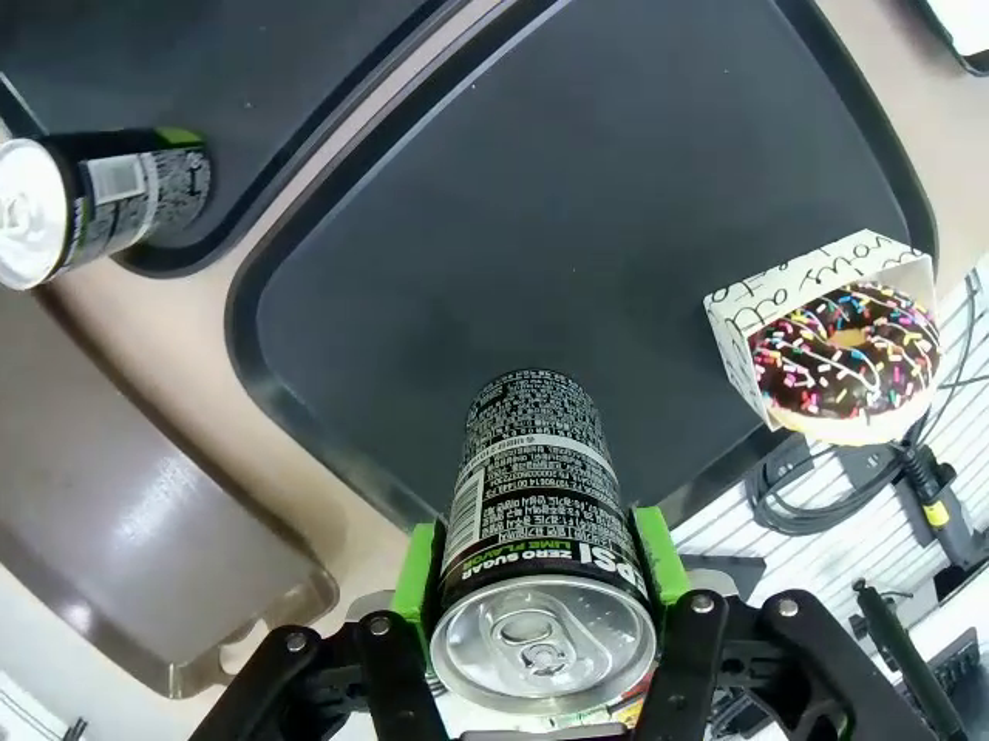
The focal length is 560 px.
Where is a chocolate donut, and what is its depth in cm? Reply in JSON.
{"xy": [856, 354], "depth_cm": 19.3}
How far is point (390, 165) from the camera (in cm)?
23.8
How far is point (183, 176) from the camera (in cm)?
20.5
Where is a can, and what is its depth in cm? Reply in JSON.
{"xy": [544, 632], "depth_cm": 11.0}
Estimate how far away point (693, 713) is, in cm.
7.3
